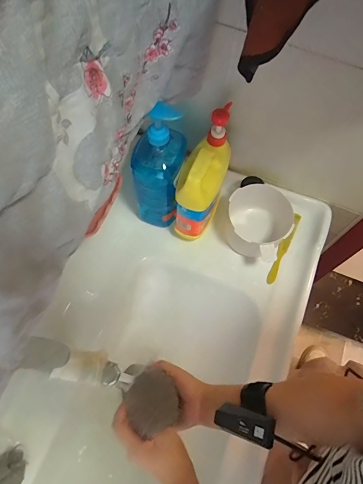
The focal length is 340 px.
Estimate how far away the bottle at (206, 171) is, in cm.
62.2
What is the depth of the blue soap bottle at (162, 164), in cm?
61.9
